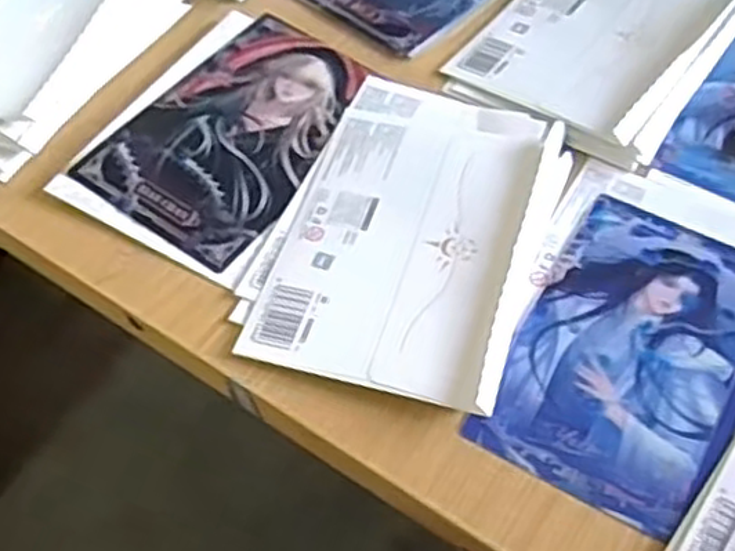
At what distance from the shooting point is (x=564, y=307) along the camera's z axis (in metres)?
0.446

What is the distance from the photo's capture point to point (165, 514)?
1.099m

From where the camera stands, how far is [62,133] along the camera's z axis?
0.513 meters

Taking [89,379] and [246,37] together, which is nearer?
[246,37]

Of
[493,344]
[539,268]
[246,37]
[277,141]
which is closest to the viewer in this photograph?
[493,344]

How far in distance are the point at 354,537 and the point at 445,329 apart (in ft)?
2.334

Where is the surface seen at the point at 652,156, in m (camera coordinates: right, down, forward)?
(0.162, -0.067, 0.503)

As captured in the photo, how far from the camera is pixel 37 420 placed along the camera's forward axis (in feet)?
4.076

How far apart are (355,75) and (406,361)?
0.688 ft

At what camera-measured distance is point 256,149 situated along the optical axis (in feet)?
1.656

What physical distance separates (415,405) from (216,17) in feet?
0.999

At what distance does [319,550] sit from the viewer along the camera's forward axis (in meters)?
1.074

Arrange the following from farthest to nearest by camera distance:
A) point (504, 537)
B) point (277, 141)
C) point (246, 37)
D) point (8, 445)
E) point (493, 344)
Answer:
point (8, 445)
point (246, 37)
point (277, 141)
point (493, 344)
point (504, 537)

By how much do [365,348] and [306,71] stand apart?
0.672ft

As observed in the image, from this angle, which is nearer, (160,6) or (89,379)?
(160,6)

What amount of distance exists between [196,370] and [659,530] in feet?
0.742

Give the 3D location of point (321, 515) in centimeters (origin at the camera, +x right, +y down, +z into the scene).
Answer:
(-5.7, 29.8, 108.7)

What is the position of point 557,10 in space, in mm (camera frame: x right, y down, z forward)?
(124, -173, 582)

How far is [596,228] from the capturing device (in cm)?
47.8

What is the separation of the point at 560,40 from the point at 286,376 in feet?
0.952

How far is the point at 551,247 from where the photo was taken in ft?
1.553

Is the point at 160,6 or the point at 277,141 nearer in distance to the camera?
the point at 277,141

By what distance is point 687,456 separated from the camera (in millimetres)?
396
